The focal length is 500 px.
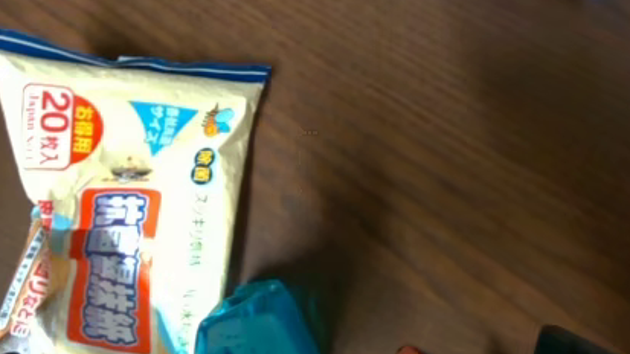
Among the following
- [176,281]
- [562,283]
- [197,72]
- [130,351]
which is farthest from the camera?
[562,283]

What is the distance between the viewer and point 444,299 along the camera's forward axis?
0.267 metres

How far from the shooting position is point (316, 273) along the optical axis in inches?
10.40

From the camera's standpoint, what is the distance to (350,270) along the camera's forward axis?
0.266 m

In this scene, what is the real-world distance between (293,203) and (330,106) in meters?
0.059

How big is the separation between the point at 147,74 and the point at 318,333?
0.514 ft

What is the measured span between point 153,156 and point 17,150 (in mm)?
58

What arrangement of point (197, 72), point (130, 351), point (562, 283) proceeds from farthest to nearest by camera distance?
point (562, 283)
point (197, 72)
point (130, 351)

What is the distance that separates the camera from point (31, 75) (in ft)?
0.670

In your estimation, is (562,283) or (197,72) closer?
(197,72)

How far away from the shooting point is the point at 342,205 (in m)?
0.273

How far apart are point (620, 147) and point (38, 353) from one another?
31.3cm

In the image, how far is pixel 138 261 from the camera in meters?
0.233

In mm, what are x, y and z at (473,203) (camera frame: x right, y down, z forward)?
(86, 15, 279)

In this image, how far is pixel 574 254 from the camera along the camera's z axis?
279 mm

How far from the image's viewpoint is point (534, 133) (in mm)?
290

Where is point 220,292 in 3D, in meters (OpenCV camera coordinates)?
(-0.046, 0.056, 0.234)

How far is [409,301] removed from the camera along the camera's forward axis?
26.6 centimetres

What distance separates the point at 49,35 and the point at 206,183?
13.8 centimetres

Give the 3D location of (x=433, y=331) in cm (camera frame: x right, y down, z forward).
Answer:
(6.2, 8.2, 26.4)

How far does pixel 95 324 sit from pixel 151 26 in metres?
0.171

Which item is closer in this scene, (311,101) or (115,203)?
(115,203)
